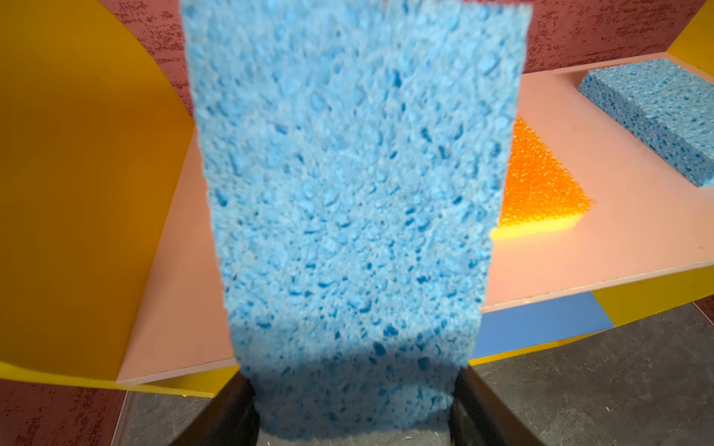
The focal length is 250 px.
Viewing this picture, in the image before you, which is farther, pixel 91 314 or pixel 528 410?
pixel 528 410

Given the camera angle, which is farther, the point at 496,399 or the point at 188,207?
the point at 188,207

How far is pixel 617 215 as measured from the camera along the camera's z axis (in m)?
0.161

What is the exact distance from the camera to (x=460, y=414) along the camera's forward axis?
0.080 meters

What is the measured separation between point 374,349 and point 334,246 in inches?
1.26

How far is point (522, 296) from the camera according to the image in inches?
5.38

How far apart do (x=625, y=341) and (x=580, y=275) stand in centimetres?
54.7

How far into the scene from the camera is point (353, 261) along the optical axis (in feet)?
0.214

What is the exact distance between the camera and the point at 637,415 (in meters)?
0.418

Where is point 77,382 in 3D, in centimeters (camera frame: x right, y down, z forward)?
(-12.3, 6.7, 11.1)

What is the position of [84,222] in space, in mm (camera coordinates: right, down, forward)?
(-132, 1, 123)

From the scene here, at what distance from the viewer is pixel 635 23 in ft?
1.333

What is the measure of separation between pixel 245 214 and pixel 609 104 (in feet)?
0.977

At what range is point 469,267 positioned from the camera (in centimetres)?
6.5

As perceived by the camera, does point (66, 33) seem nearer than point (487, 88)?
No

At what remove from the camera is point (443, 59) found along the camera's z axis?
5.1 centimetres

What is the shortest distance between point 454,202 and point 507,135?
17mm

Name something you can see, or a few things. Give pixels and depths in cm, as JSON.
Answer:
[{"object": "light blue sponge", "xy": [355, 193], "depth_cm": 6.0}]
